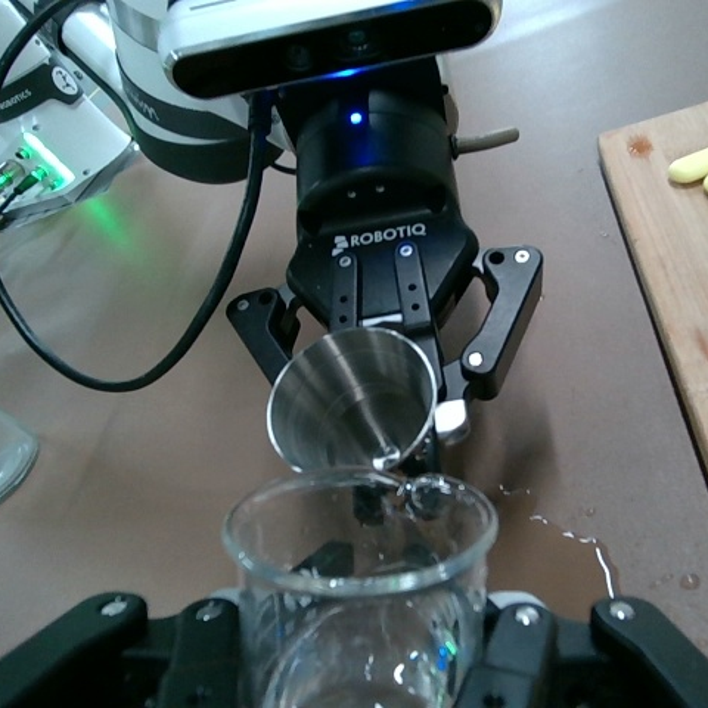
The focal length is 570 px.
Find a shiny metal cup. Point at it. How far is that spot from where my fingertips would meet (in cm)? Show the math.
Where the fingertips would meet: at (381, 564), depth ≈ 16.4 cm
Shiny metal cup: at (351, 404), depth ≈ 20.9 cm
Forward = object depth − fingertip depth = 20.9 − 16.4 = 4.5 cm
Right of the fingertips ≈ -1.4 cm
Down from the fingertips ≈ -4.2 cm
Distance = √(forward² + right² + down²) = √(4.5² + (-1.4)² + (-4.2)²) = 6.3 cm
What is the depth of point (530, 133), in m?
0.477
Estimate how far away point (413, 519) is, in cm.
14.8
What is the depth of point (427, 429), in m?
0.184
